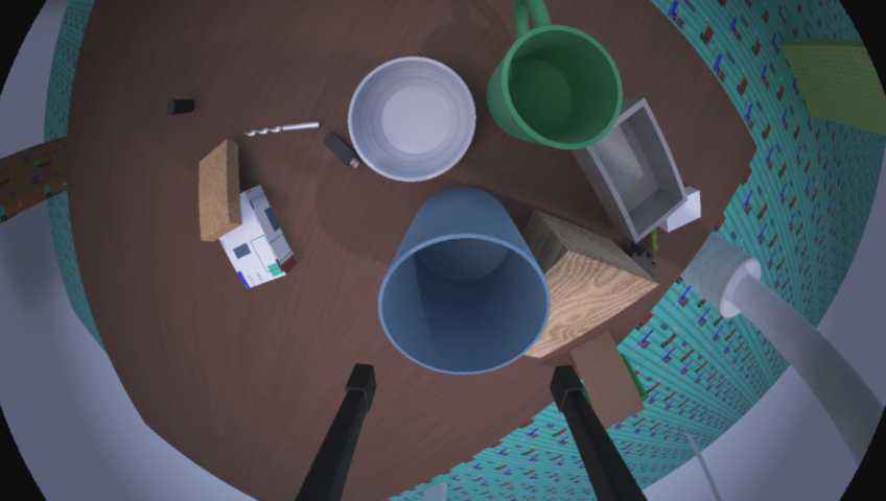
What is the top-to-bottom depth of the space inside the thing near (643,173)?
3.6 cm.
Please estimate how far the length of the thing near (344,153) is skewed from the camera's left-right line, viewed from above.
46 deg.
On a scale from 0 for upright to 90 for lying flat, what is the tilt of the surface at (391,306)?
1 deg.
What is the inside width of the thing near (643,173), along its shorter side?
5.4 cm.
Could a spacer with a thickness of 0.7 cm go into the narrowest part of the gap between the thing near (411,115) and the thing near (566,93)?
Yes.
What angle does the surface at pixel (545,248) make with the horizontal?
90 deg.
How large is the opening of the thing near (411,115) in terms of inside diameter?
8.0 cm.
